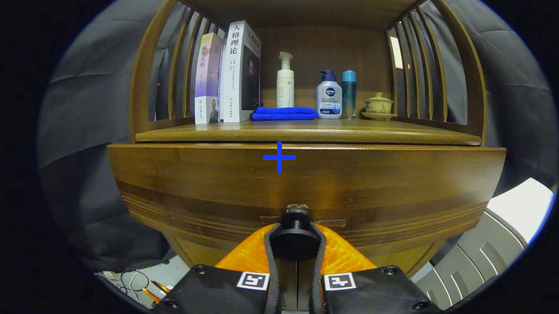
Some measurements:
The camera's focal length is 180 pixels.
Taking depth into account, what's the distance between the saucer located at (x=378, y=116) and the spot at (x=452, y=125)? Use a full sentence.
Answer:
Taking depth into account, the saucer located at (x=378, y=116) and the spot at (x=452, y=125) are 209 millimetres apart.
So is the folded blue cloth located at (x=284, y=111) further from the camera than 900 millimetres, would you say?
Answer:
no
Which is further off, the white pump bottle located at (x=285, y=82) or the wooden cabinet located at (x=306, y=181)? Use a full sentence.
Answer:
Comparing how far the white pump bottle located at (x=285, y=82) and the wooden cabinet located at (x=306, y=181) are from the camera, the farther is the white pump bottle.
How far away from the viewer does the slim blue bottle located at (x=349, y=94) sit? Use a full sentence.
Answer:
The range from the camera to the slim blue bottle located at (x=349, y=94) is 388 millimetres.
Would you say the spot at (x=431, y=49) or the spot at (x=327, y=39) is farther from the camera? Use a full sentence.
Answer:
Of the pair the spot at (x=431, y=49) and the spot at (x=327, y=39), the one farther out is the spot at (x=327, y=39).
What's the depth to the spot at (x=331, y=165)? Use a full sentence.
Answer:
The spot at (x=331, y=165) sits 136 millimetres from the camera.
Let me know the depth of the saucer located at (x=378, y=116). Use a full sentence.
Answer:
From the viewpoint of this photo, the saucer located at (x=378, y=116) is 391 millimetres away.
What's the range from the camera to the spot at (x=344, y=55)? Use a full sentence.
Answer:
The camera is separated from the spot at (x=344, y=55) by 438 millimetres.
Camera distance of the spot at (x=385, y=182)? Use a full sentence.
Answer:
The z-distance from the camera to the spot at (x=385, y=182) is 134 millimetres.
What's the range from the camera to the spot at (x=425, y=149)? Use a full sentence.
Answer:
Along the camera's viewing axis, the spot at (x=425, y=149) is 118 millimetres out.
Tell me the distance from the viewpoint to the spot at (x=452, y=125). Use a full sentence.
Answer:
Relative to the camera, the spot at (x=452, y=125) sits at a depth of 196 millimetres.
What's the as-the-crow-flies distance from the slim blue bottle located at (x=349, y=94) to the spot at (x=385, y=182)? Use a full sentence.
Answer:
The distance separating the slim blue bottle located at (x=349, y=94) and the spot at (x=385, y=182) is roughly 333 millimetres.
